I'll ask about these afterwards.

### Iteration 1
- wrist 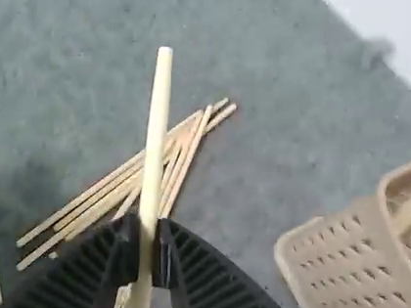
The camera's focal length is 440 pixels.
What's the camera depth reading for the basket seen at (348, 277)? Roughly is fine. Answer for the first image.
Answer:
Roughly 0.29 metres.

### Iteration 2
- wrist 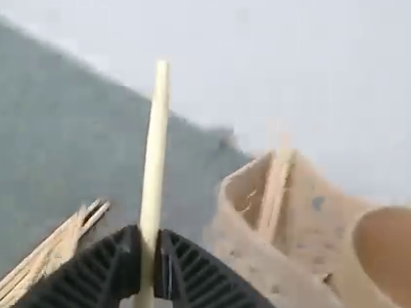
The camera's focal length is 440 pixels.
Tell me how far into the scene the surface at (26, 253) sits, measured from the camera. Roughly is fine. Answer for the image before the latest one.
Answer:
Roughly 0.34 metres.
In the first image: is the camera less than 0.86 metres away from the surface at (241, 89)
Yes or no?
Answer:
Yes.
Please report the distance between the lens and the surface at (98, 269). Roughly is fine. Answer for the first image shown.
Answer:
Roughly 0.10 metres.
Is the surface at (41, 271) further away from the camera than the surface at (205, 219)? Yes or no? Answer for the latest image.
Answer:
No.
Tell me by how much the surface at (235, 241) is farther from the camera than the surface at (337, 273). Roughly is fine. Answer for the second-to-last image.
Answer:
Roughly 0.07 metres.
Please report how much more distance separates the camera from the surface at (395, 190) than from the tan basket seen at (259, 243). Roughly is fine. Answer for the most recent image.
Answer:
Roughly 0.25 metres.
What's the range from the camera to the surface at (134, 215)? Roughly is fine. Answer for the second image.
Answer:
Roughly 0.43 metres.
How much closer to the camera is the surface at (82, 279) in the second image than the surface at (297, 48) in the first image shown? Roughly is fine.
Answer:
0.37 metres.
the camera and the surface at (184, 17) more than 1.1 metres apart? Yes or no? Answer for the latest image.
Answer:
No.
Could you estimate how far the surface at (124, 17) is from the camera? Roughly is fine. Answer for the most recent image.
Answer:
Roughly 0.54 metres.
